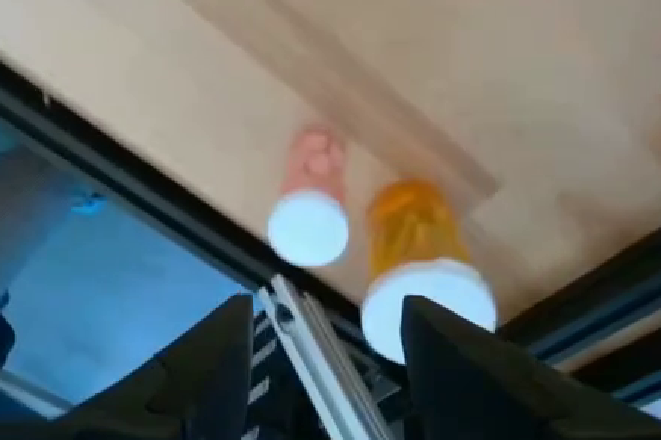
the white cap at (307, 220) ahead of fingertips along the tool axis ... 5.1 cm
wrist-cam gripper alignment to the white cap at (307, 220) ... Left: 0.5 cm, up: 0.3 cm
